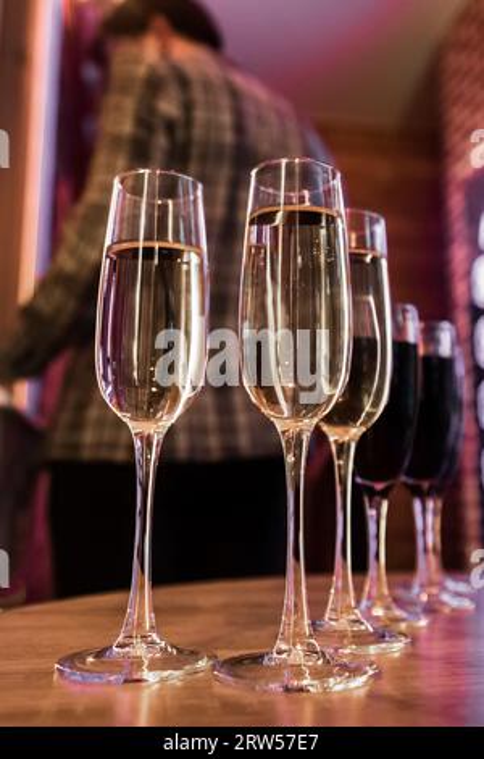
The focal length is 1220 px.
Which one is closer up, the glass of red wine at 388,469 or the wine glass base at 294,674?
the wine glass base
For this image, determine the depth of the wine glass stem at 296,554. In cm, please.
53.0 cm
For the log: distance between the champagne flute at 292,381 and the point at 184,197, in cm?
11.4 cm
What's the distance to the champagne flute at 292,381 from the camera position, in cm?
53.7 cm
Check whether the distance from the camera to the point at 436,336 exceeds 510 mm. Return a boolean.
true
